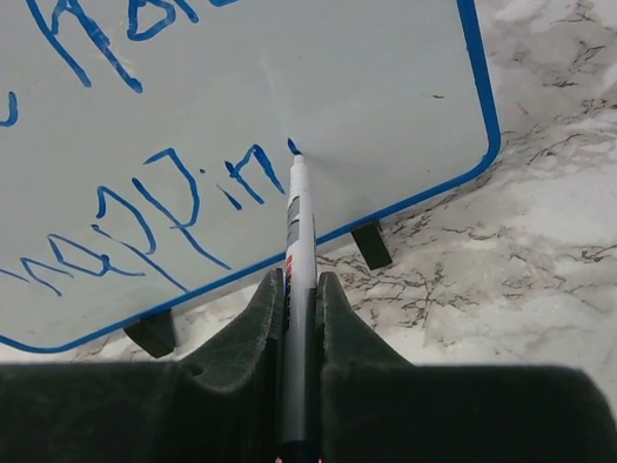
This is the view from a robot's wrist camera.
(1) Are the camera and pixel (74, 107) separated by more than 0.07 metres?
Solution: yep
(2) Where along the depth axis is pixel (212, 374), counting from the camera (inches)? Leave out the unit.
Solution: 2.8
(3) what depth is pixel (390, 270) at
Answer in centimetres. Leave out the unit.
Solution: 25.2
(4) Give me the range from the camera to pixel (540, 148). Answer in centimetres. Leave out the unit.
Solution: 23.8
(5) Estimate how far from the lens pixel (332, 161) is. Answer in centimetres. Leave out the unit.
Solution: 20.0
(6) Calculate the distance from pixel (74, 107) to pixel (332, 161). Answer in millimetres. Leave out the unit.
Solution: 100
